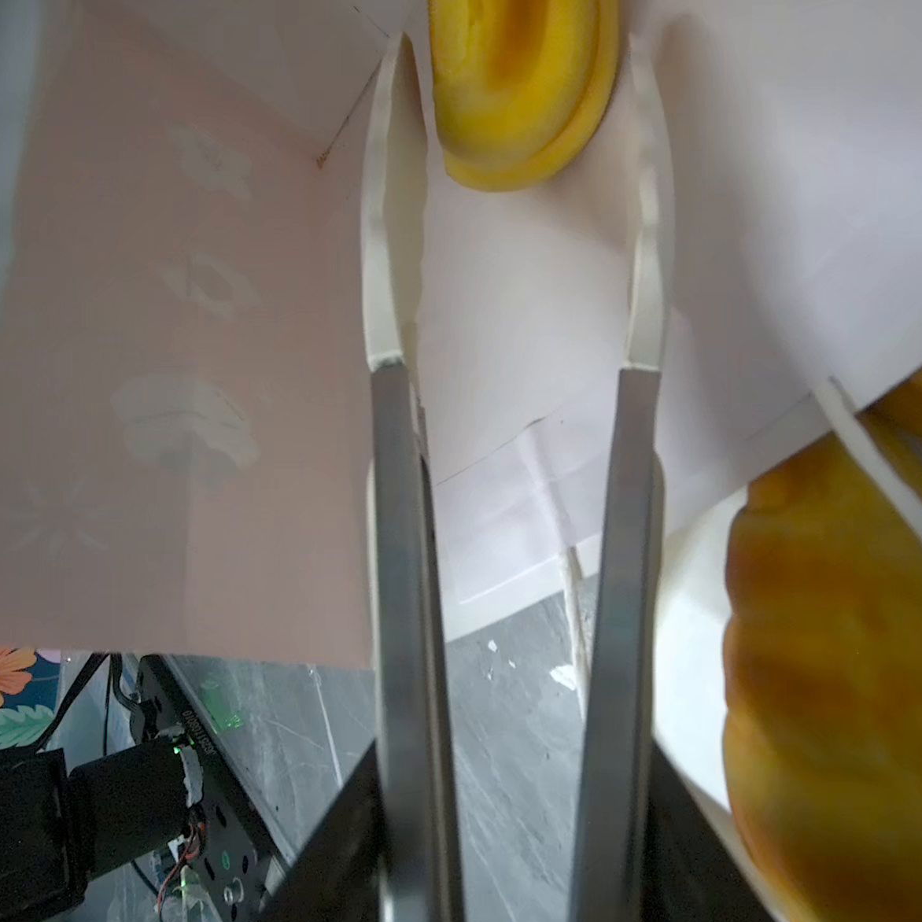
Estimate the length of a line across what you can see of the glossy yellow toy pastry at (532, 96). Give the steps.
Actual size ≈ 4.7 cm
Opposite edges: (433, 96), (612, 96)
Size in the image = 612 - 433 = 179 px
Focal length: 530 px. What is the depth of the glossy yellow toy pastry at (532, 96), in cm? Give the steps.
Depth = focal length · actual size / size in the image = 530 · 4.7 / 179 = 13.9 cm
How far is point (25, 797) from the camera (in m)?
0.288
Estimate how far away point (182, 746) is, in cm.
37.0
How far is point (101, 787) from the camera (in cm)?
31.9
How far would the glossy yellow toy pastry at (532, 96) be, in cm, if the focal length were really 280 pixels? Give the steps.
Depth = focal length · actual size / size in the image = 280 · 4.7 / 179 = 7.4 cm
